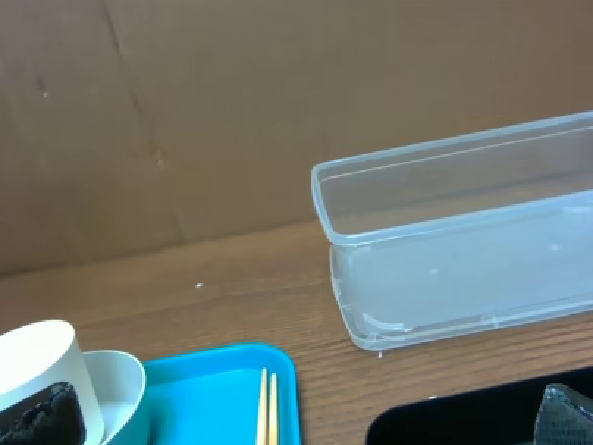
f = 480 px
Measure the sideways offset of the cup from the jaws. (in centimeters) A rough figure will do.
17 to the left
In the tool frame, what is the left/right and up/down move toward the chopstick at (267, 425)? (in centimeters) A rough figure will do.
3 to the left and 18 down
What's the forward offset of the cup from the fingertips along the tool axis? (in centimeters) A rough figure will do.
17
